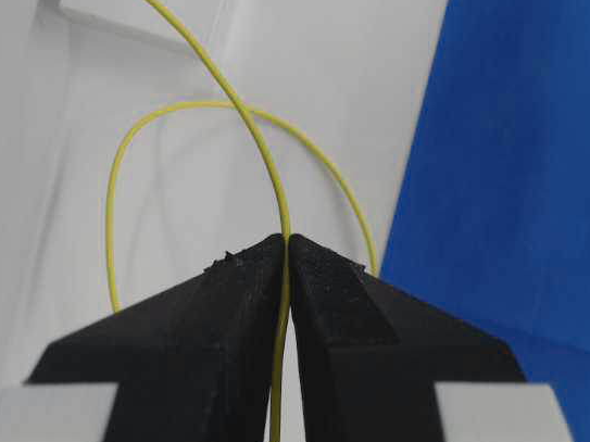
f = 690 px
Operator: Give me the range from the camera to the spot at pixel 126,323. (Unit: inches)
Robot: 3.4 inches
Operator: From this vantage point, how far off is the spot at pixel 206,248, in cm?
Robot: 27.3 centimeters
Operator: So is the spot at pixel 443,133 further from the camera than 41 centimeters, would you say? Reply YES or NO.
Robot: NO
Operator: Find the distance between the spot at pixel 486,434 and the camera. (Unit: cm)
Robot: 6.5 centimeters
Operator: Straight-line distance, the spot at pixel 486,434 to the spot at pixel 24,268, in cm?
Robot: 23.0 centimeters
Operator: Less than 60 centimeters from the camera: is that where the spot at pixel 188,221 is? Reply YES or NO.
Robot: YES
